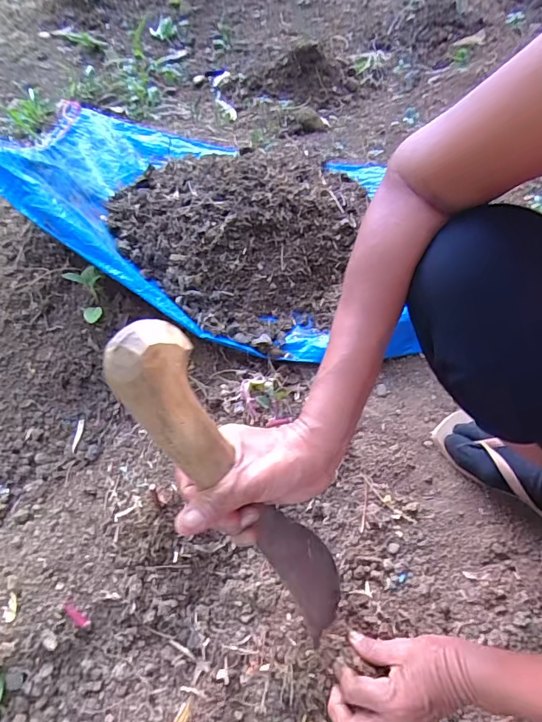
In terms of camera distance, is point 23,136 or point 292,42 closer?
point 23,136

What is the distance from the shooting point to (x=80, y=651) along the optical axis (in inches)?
17.80

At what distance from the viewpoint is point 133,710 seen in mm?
430

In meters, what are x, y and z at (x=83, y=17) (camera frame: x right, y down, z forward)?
(-0.602, -1.100, 1.404)

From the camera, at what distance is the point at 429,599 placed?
485mm

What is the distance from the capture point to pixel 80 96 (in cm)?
115.6

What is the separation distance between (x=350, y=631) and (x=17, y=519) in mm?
401

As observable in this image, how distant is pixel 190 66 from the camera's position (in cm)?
128.1

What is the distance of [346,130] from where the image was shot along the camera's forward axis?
40.66 inches

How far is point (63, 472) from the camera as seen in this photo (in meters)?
0.554

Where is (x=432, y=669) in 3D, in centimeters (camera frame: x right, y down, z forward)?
(13.7, 26.2, 37.3)

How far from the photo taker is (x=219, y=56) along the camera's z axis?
1.320 m

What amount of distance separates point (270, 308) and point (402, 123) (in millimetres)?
656

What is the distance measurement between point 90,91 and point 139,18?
1.681 feet

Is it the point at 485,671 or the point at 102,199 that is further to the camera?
the point at 102,199

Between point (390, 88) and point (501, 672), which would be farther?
point (390, 88)

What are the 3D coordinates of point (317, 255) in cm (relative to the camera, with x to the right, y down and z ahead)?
(7.2, -16.5, 68.3)

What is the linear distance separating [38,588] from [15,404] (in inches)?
9.18

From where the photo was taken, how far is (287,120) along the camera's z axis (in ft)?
3.533

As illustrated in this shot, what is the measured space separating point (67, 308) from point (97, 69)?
38.61 inches

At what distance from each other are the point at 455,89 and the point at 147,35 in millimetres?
943

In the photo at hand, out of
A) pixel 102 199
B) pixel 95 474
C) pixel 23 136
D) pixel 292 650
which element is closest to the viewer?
pixel 292 650

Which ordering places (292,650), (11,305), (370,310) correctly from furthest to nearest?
(11,305), (292,650), (370,310)
